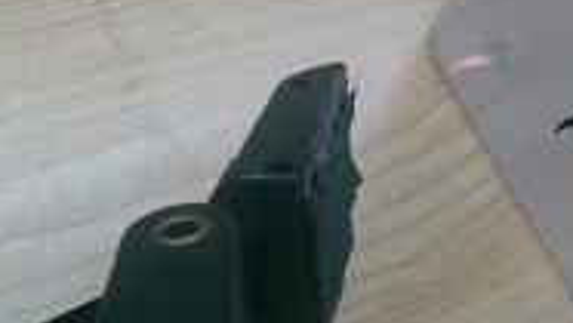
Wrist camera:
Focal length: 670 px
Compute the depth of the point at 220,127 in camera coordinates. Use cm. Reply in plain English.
Measured from the camera, the point at 220,127 is 21.6 cm away.
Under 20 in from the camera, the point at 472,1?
yes
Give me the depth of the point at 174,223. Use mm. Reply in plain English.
The camera is separated from the point at 174,223 by 80 mm.
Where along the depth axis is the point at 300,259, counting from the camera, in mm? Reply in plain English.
From the lens, the point at 300,259 is about 84 mm away.
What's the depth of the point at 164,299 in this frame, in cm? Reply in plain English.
The point at 164,299 has a depth from the camera of 6.9 cm.
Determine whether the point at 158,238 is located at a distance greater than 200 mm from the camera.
no
